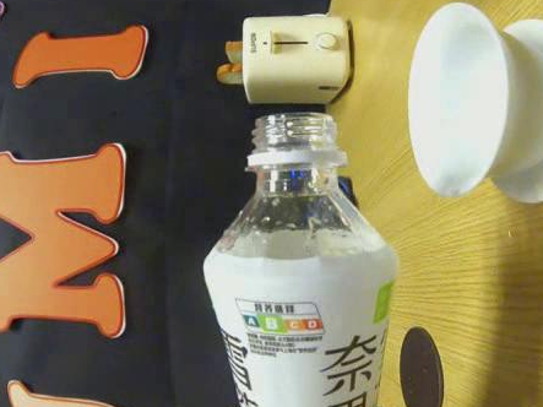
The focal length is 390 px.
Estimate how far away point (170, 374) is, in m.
0.61
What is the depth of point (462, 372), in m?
0.23
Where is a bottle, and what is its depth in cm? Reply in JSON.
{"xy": [299, 262], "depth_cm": 8.8}
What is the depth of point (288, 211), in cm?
9.8
